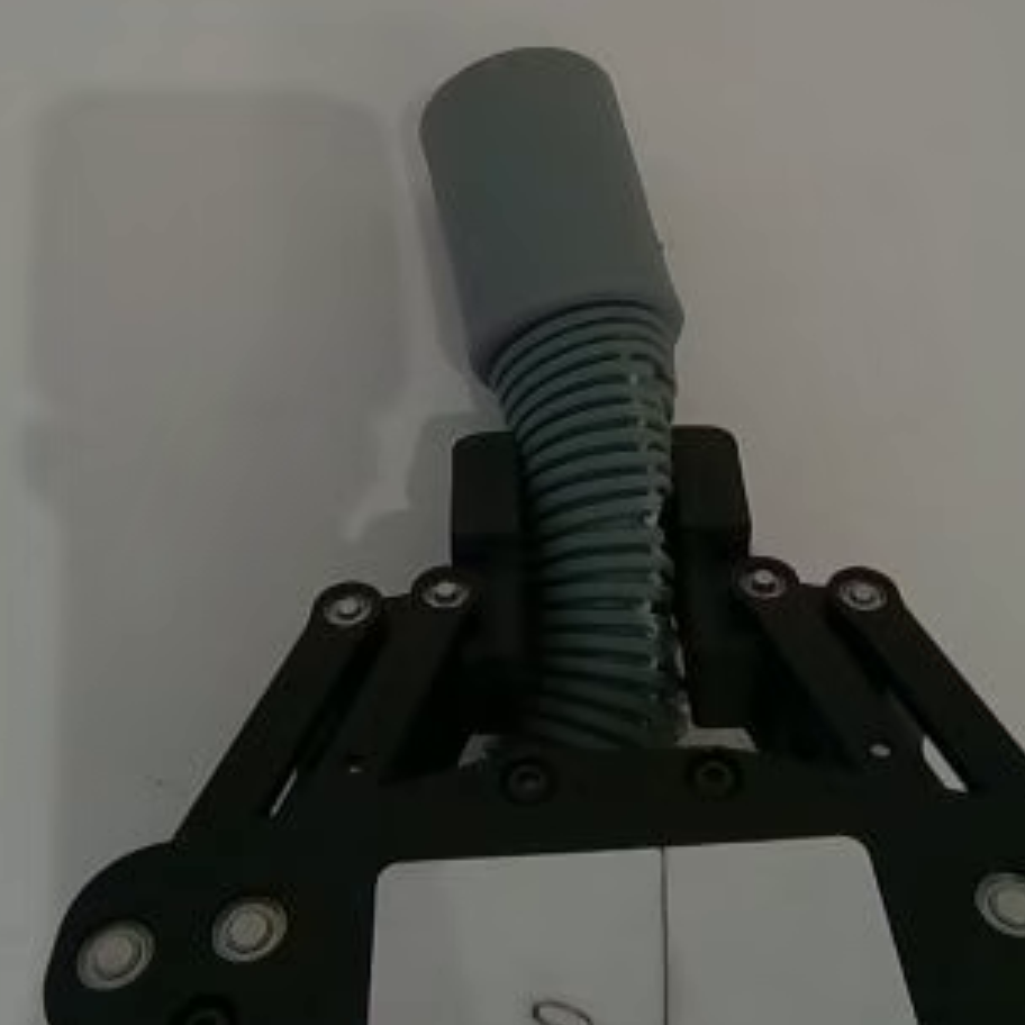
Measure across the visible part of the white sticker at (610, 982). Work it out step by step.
Physical span: about 3.9 cm
Edges: (372, 982), (901, 982)
Span in pixels = 901 - 372 = 529 px
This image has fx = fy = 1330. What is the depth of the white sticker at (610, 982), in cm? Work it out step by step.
Depth = focal length * physical span / span in pixels = 1330 * 3.9 / 529 = 9.8 cm
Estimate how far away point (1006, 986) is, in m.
0.10
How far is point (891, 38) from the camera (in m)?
0.22
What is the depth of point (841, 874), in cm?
10.6
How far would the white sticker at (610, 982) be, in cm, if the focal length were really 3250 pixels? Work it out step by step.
Depth = focal length * physical span / span in pixels = 3250 * 3.9 / 529 = 24.0 cm
